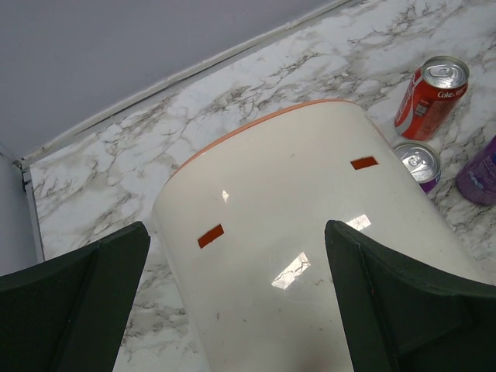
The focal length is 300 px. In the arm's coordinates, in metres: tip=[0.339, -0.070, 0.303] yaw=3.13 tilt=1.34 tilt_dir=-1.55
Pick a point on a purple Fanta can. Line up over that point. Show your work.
Purple Fanta can: at (476, 178)
Where the gripper would land: (249, 250)
Offset right in the image ≈ 0.260 m
Offset up in the image ≈ 0.130 m
Image right, in the arm's axes = (cos(yaw), sin(yaw)) = (cos(3.13), sin(3.13)) = (-1.000, 0.012)
Image up, in the arm's axes = (-sin(yaw), cos(yaw)) = (-0.012, -1.000)
Move = offset right × image right + offset up × image up = 0.260 × (-1.000, 0.012) + 0.130 × (-0.012, -1.000) = (-0.262, -0.127) m
Target = tip + move = (0.339, -0.070) + (-0.262, -0.127) = (0.077, -0.197) m
Length of the move = √((-0.262)² + (-0.127)²) = 0.291 m
Lined up before the move (within 0.02 m)? 0.291 ≥ 0.02, so no
